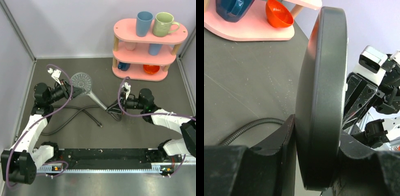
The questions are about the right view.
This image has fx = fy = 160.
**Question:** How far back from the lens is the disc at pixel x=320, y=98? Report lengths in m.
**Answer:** It's 0.073 m away.

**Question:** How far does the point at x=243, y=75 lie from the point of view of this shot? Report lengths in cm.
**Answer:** Estimated at 44.7 cm.

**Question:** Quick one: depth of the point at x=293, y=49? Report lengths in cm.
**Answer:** Depth: 68.2 cm.

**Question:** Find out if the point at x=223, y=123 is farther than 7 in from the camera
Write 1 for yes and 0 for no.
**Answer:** 1

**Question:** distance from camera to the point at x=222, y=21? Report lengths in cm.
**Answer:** Roughly 44.7 cm from the viewpoint.

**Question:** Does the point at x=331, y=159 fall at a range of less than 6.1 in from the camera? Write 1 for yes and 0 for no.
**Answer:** 1

